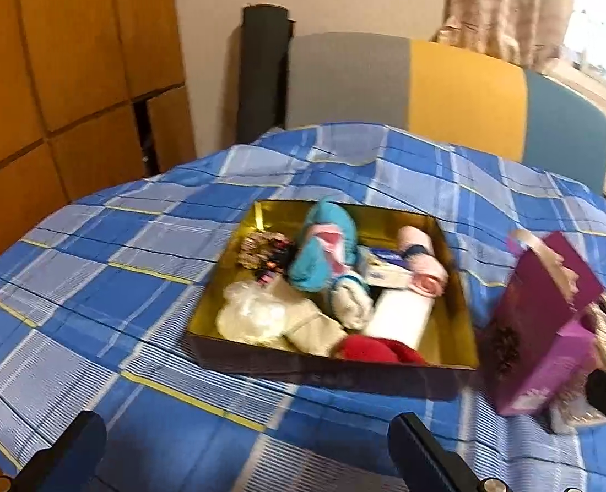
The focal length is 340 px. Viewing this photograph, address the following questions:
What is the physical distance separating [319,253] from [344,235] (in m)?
0.063

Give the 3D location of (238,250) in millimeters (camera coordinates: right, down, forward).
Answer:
(-86, 6, 450)

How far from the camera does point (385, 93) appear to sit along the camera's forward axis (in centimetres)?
95.2

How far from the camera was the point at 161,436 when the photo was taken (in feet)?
0.795

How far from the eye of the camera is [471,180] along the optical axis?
706mm

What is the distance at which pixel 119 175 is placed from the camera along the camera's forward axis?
1002 mm

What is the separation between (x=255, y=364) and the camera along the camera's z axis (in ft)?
0.971

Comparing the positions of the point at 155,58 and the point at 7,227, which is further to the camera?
the point at 155,58

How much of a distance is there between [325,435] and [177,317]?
22.1 centimetres

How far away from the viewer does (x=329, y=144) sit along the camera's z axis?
0.832 m

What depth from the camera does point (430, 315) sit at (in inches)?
15.14

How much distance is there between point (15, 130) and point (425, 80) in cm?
111.5

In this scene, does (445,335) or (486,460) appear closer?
(486,460)

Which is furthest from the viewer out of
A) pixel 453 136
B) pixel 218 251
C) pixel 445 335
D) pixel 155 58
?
pixel 155 58

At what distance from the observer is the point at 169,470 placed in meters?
0.216

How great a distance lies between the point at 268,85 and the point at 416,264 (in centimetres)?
95.2

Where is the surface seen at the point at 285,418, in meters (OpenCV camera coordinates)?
(-0.012, 0.150, 0.269)
